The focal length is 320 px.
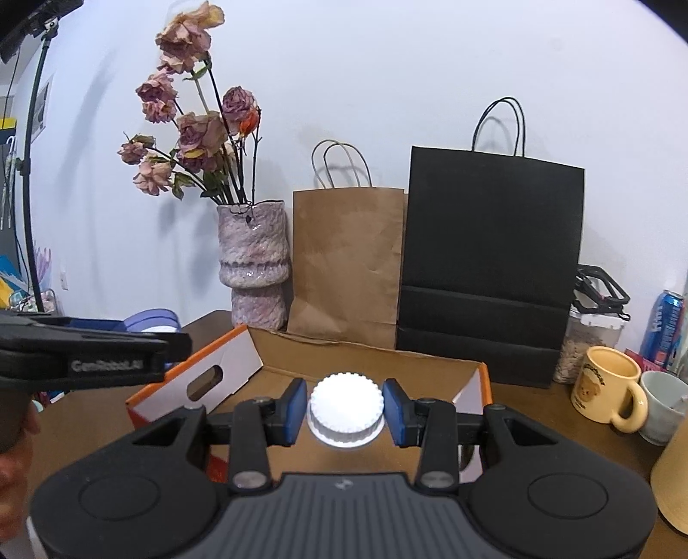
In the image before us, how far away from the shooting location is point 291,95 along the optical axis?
0.519 meters

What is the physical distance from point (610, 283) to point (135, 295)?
1.227m

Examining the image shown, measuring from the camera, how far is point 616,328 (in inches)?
13.70

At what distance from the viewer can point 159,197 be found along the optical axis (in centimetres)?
72.3

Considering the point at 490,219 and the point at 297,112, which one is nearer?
the point at 490,219

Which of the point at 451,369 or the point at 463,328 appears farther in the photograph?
the point at 463,328

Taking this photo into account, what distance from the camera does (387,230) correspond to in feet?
1.615

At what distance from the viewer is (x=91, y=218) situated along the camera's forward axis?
2.877 ft

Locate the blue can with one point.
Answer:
(664,327)

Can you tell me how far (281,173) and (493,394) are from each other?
0.544m

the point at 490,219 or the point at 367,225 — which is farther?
the point at 367,225

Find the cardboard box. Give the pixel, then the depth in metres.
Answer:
(387, 366), 0.400 metres

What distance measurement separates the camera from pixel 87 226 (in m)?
0.900

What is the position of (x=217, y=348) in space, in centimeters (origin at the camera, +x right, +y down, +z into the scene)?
(-16.6, 4.9, 39.2)

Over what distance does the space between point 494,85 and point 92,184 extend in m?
1.257

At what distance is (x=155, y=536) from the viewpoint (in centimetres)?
3.5

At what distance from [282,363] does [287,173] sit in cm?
36.6

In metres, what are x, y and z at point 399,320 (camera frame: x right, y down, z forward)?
(0.081, 0.015, 0.475)

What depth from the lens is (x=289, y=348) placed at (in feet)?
1.455
